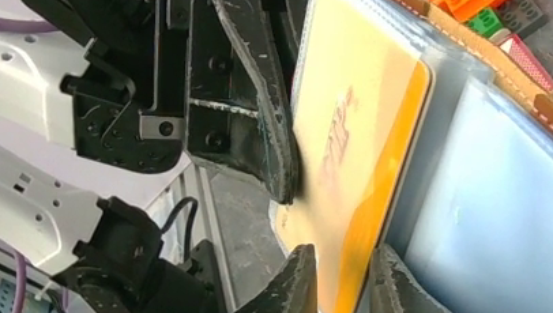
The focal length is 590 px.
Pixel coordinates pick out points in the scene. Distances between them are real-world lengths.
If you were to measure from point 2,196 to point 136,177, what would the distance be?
400 mm

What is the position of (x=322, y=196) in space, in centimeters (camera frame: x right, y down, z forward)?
(1.3, 1.1, 16.4)

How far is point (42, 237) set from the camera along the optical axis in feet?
1.57

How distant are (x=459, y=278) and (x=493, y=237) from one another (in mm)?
14

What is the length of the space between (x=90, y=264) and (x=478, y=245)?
42.8 cm

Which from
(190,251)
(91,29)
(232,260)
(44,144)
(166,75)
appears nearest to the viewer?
(166,75)

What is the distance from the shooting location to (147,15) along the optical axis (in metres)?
0.31

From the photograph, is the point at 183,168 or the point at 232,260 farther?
the point at 183,168

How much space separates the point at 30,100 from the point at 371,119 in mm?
277

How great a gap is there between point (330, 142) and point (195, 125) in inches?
3.53

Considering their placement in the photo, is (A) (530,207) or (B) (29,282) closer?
(A) (530,207)

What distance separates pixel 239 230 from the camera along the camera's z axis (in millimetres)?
646

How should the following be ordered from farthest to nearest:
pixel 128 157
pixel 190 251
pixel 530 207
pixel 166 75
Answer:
pixel 190 251 → pixel 128 157 → pixel 166 75 → pixel 530 207

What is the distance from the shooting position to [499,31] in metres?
0.47

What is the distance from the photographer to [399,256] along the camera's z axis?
0.448 feet

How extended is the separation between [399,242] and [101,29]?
23.1 centimetres

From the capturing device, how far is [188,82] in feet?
0.77

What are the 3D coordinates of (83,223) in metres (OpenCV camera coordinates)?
(-0.154, 0.056, 0.499)

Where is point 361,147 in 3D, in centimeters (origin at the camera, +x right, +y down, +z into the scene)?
(2.1, -0.2, 14.3)

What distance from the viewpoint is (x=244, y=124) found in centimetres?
21.8

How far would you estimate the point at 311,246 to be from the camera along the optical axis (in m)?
0.14

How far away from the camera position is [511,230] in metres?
0.10

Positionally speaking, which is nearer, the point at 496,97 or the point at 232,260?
the point at 496,97
